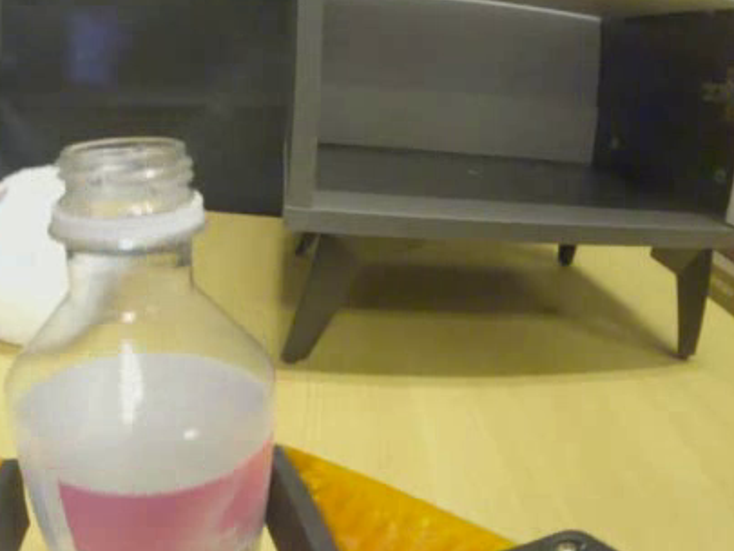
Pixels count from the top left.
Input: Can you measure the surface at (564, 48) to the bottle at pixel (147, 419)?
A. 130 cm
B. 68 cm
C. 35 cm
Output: B
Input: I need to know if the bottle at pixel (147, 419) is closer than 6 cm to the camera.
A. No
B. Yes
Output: A
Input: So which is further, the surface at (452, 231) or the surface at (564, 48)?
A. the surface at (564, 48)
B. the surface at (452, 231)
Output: A
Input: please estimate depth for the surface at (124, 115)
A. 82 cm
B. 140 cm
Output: A
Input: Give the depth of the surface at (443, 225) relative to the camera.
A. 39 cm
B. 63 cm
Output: A
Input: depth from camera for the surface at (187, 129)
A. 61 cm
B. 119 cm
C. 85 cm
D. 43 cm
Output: C
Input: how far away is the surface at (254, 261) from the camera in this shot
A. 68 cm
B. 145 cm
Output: A
